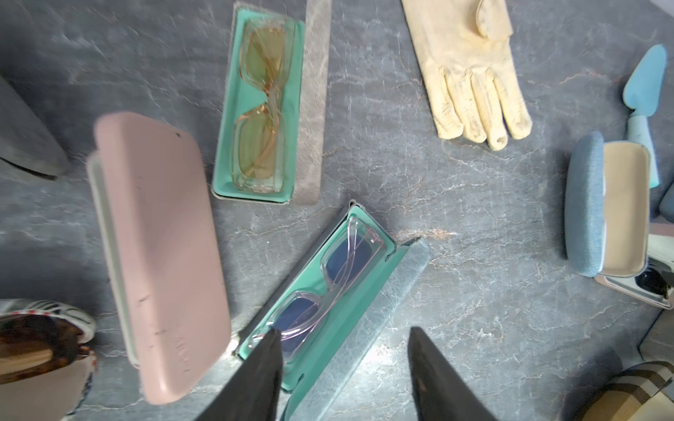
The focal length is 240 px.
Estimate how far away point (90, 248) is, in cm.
19.0
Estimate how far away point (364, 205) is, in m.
0.247
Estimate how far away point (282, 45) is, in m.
0.203
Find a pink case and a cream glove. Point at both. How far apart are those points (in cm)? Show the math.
Pink case: pixel (151, 155), depth ≈ 14.4 cm
Cream glove: pixel (462, 31), depth ≈ 27.6 cm
Difference in the image plane ≈ 30.6 cm
Depth difference = 27.6 − 14.4 = 13.2 cm
Straight-line distance = √(difference in the image plane² + depth difference²) = √(30.6² + 13.2²) = 33.3 cm
